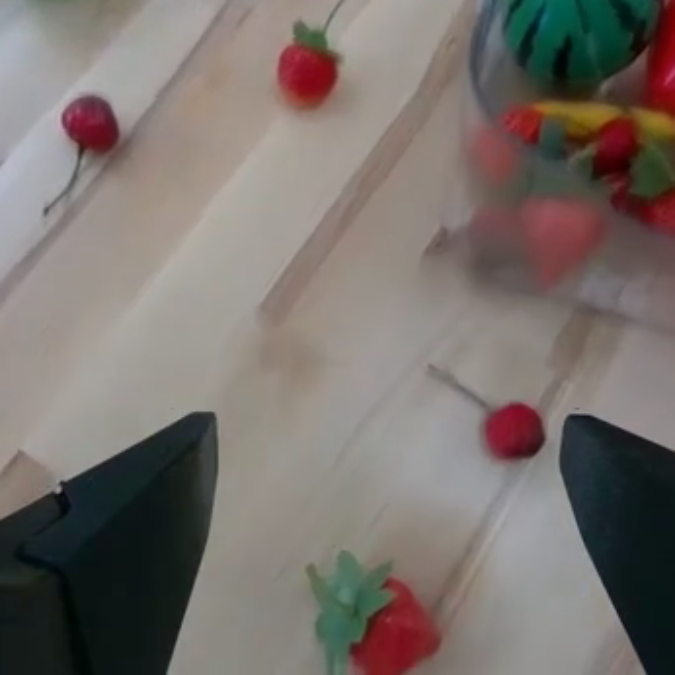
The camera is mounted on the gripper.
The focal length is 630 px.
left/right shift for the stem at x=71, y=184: Left 0.125 meters.
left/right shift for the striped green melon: Right 0.081 meters.
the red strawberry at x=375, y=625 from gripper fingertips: 0.126 meters.
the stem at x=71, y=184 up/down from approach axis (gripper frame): Up 0.022 meters.
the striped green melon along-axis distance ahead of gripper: 0.168 meters.
